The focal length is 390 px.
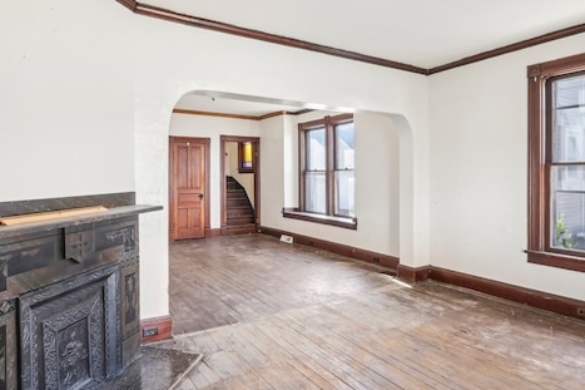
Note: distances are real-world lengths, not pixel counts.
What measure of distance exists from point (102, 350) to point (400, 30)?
3557mm

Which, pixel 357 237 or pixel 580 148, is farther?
pixel 357 237

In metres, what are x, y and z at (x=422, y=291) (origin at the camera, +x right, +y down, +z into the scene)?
(1.52, 1.12, 4.54)

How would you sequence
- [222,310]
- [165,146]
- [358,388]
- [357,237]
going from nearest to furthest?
1. [358,388]
2. [165,146]
3. [222,310]
4. [357,237]

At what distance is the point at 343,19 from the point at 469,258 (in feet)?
10.1

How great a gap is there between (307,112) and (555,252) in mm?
4872

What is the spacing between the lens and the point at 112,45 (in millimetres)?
2770

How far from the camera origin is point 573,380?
2563mm

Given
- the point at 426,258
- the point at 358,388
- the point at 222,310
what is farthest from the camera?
the point at 426,258

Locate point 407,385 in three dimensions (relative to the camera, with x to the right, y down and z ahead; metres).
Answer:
(0.75, 1.24, 2.55)

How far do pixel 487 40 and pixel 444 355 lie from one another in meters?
3.07

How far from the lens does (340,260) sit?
6138 mm

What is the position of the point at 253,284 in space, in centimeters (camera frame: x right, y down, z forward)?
(-48, 111, 490)

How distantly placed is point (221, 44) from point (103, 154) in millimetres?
1451

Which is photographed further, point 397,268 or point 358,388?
point 397,268

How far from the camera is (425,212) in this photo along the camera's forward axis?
199 inches

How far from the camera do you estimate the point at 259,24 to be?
3.43 meters

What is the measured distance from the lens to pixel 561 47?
144 inches

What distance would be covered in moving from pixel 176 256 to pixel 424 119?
14.6ft

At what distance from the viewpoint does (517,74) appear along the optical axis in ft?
13.2

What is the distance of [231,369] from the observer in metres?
2.79

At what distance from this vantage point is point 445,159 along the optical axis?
4.84 meters

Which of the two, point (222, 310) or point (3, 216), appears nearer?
point (3, 216)
